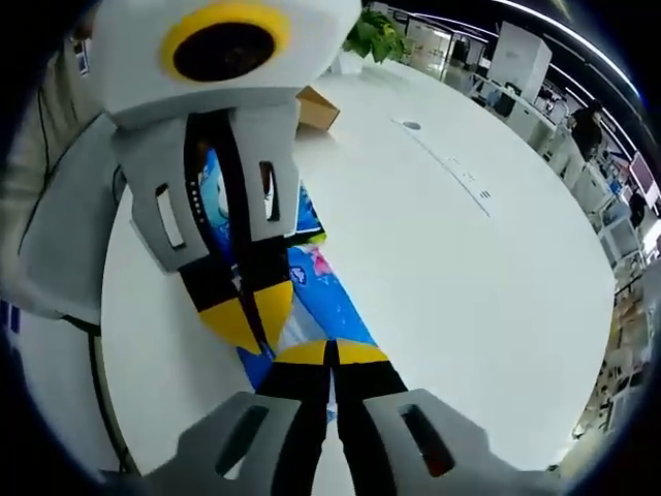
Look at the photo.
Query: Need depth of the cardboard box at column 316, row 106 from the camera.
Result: 27.5 centimetres, roughly.
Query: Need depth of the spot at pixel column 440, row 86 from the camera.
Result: 66.9 centimetres, roughly.
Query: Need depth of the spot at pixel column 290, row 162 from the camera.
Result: 8.9 centimetres, roughly.
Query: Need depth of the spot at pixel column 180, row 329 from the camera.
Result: 16.5 centimetres, roughly.
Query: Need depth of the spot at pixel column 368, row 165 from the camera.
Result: 29.7 centimetres, roughly.
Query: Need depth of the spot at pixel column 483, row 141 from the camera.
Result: 40.3 centimetres, roughly.
